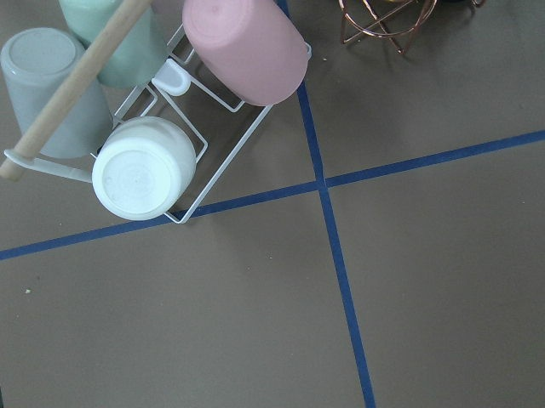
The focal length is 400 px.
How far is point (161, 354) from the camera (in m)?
0.416
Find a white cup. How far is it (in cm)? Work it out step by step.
Location: (146, 161)
Opposite edges: (105, 143), (181, 194)
Size in the image = √((181 - 105)² + (194 - 143)²) = 92 px
Physical size ≈ 5.8 cm
Depth = focal length × physical size / size in the image = 400 × 5.8 / 92 = 25.2 cm
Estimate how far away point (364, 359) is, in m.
0.391
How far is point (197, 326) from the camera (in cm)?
41.2
